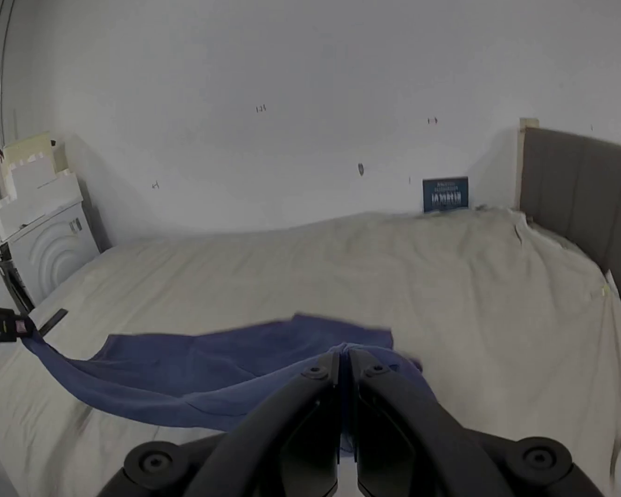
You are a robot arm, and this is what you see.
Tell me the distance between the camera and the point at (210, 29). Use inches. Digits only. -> 30.8
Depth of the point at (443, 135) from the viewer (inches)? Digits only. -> 31.5
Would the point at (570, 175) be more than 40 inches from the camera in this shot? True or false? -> False
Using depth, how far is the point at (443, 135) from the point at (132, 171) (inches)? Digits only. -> 57.4
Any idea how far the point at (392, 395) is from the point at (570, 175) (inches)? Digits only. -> 28.9
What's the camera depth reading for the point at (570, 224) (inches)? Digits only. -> 17.0
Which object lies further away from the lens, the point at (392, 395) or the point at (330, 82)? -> point at (330, 82)
